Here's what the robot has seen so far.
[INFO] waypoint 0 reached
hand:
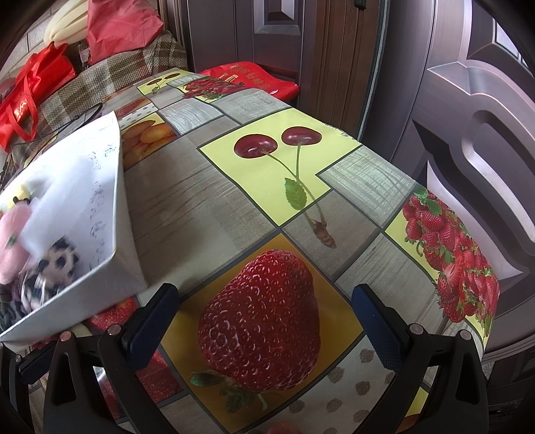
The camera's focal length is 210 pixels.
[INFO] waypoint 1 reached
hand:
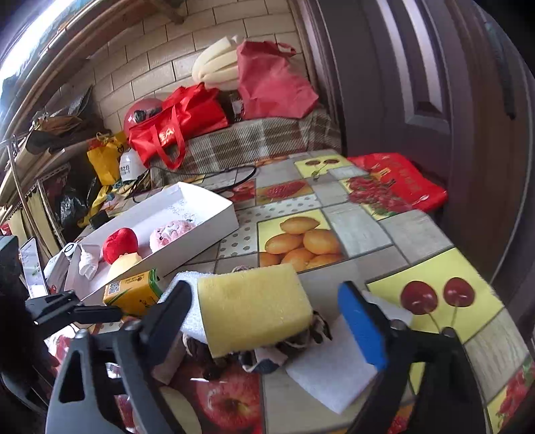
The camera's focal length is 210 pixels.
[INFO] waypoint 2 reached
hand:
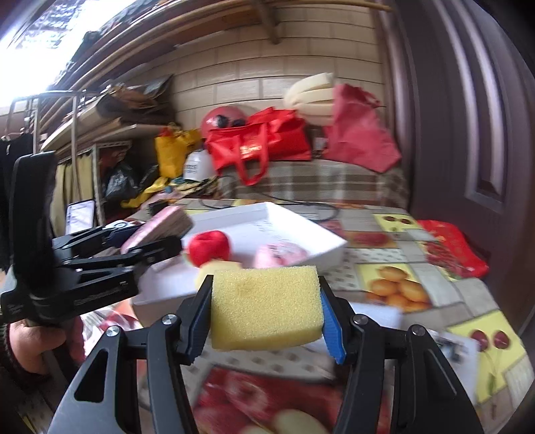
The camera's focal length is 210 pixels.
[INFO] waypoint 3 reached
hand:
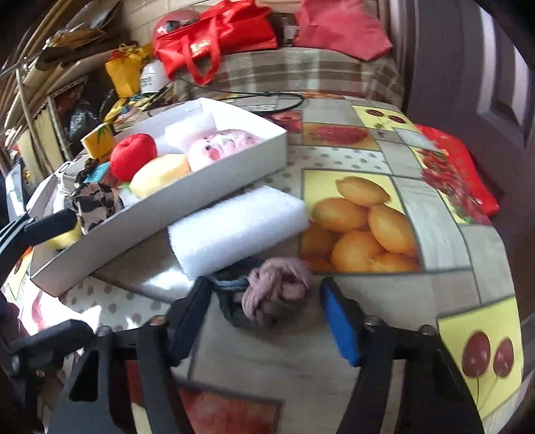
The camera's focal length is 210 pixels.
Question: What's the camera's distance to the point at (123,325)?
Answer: 10.9 cm

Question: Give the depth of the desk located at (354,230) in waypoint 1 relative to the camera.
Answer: 23.7 cm

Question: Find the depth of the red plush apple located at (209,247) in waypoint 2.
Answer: 28.2 cm

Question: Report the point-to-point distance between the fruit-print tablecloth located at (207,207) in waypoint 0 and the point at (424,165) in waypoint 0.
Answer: 42.9 cm

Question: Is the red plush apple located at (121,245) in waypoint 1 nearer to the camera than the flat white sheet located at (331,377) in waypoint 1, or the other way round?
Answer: the flat white sheet

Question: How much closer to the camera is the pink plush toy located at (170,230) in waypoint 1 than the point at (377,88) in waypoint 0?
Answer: 4.2 cm

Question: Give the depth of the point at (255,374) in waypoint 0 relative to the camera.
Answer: 8.1 cm

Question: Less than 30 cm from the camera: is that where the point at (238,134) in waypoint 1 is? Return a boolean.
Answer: false

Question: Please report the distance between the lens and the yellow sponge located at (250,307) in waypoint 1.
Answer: 9.9 cm

